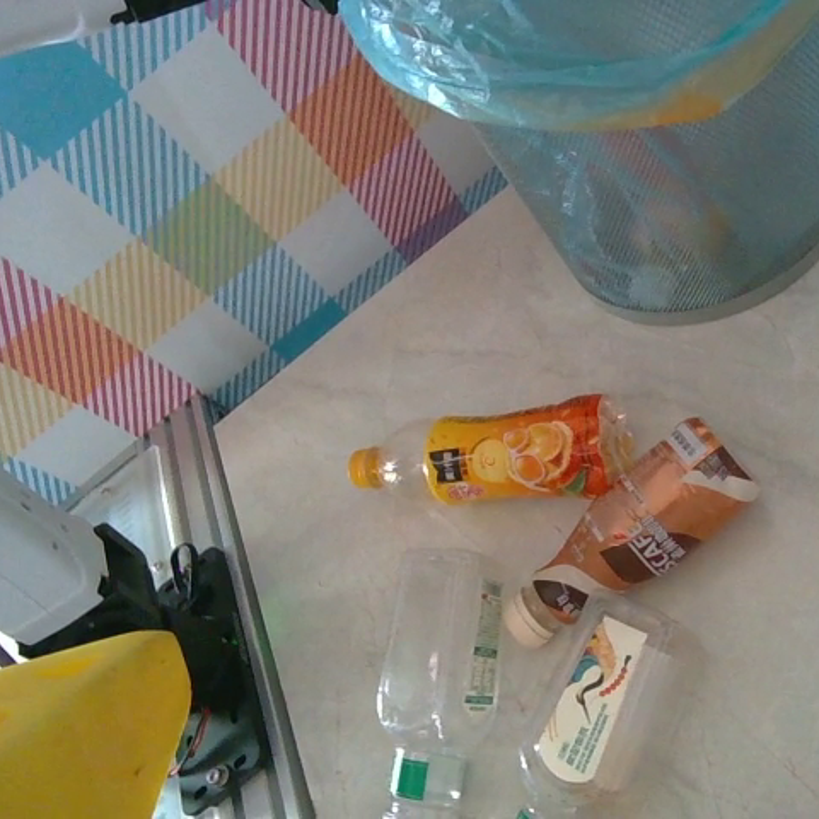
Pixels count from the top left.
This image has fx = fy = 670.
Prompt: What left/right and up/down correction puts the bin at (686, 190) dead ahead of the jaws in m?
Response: Needs 0.096 m to the right and 0.019 m up to point at the bin at (686, 190).

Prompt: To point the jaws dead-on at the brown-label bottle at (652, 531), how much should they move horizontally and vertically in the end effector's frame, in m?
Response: To center the brown-label bottle at (652, 531) on the tool axis, the gripper moves 0.076 m to the right and 0.145 m down.

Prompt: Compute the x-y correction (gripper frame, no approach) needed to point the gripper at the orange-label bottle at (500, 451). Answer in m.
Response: To line the gripper up with the orange-label bottle at (500, 451) in its own frame, it should move 0.007 m to the left and 0.138 m down.

